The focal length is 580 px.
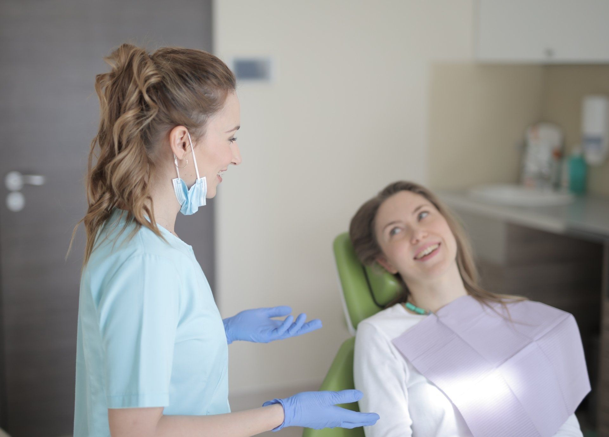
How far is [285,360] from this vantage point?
2.73 meters

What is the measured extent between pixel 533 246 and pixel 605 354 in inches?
24.2

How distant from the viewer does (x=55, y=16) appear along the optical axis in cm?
225

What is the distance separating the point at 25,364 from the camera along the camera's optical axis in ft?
7.83

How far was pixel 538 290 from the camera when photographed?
2504mm

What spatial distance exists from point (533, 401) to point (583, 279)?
1428 mm

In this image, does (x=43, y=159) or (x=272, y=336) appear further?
(x=43, y=159)

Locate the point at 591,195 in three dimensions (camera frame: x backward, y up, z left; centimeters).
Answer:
(-274, 11, -136)

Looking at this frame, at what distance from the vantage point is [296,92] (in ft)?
8.38

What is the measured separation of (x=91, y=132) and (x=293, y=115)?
0.85m

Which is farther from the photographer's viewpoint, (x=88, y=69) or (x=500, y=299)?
(x=88, y=69)

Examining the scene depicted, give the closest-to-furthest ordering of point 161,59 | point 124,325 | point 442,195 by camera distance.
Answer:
1. point 124,325
2. point 161,59
3. point 442,195

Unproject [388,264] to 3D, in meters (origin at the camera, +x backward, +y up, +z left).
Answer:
(-1.55, -0.12, -0.23)

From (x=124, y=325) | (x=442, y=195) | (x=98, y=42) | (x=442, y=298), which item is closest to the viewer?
(x=124, y=325)

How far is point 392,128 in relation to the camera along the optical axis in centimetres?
274

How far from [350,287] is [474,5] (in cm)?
183

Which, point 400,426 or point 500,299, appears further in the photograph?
point 500,299

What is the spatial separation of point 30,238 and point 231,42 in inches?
45.0

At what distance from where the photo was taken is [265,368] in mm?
2711

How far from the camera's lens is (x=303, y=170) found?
262cm

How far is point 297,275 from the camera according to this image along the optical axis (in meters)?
2.68

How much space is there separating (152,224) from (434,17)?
7.19 ft

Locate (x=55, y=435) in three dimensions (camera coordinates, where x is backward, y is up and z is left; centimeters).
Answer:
(-248, -93, 106)
